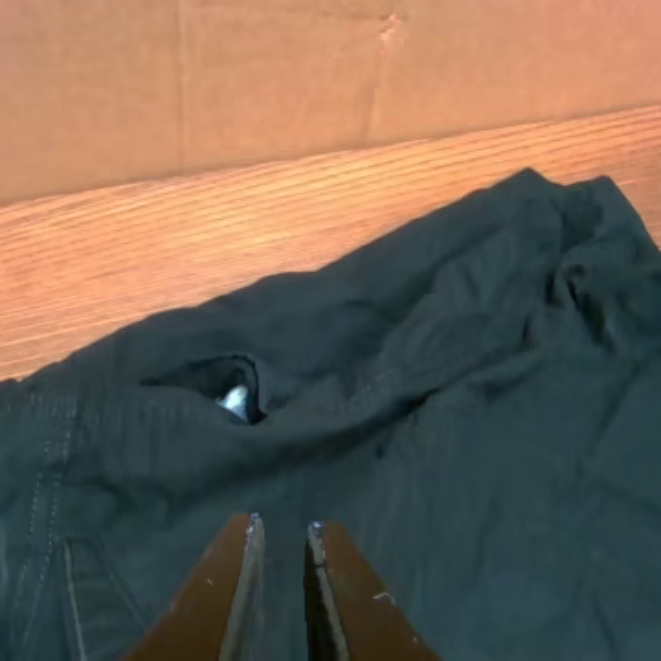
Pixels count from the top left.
Distance from the jaw tips to the black cloth near x=570, y=461 along the approach axis (centimeters)?
About 19.6 cm.
quick check: the black cloth near x=570, y=461 left or right of the tool tip
Looks like right.
